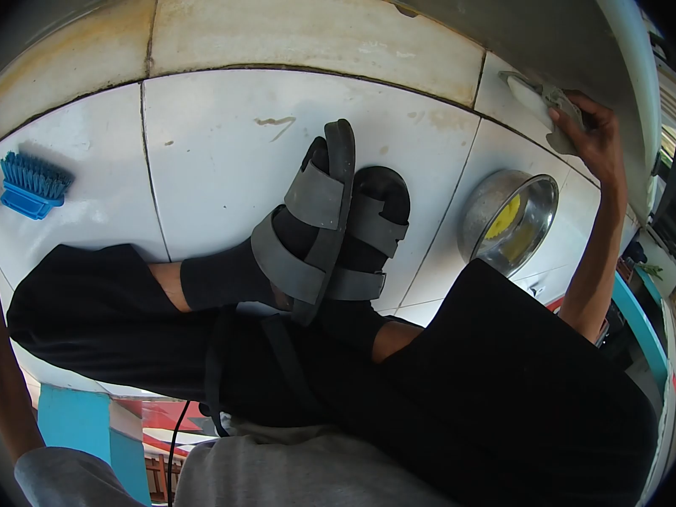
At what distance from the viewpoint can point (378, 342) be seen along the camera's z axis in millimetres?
275

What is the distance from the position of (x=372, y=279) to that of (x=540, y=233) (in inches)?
14.48

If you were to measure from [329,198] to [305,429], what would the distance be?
257 millimetres

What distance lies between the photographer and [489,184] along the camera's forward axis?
32.4cm

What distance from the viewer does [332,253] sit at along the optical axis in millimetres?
237

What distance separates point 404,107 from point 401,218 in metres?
0.142

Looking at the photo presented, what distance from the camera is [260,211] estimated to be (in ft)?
0.937

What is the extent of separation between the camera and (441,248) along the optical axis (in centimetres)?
42.6

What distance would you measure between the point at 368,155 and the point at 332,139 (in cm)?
11.4

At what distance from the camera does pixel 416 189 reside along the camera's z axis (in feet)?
1.098

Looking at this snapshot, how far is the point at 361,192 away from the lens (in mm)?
289

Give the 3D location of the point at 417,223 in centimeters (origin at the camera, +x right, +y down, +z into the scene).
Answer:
(12.0, -4.5, 37.7)

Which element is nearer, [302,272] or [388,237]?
[302,272]

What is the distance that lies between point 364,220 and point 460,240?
0.191m

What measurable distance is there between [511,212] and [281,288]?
0.386 m

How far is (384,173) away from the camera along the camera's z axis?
0.282 m

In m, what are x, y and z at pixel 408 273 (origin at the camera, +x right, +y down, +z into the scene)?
(0.131, 0.036, 0.472)

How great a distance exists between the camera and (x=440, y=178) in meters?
0.336

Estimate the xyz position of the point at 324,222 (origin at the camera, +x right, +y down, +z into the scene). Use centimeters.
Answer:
(-1.1, -2.5, 21.3)
